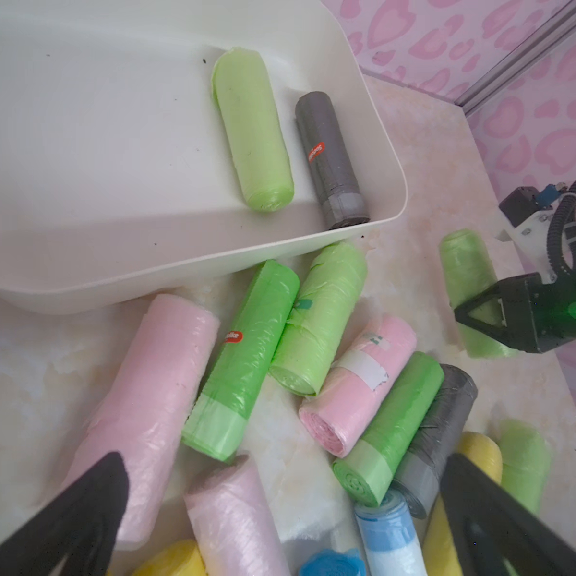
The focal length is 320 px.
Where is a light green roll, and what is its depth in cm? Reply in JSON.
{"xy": [244, 97], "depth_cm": 29.8}
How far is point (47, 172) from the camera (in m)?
0.24
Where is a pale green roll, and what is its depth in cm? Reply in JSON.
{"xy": [215, 426], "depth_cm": 21.4}
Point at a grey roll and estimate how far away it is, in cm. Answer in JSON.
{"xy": [416, 481], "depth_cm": 27.9}
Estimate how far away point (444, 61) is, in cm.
56.7
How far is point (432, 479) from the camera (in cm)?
28.6
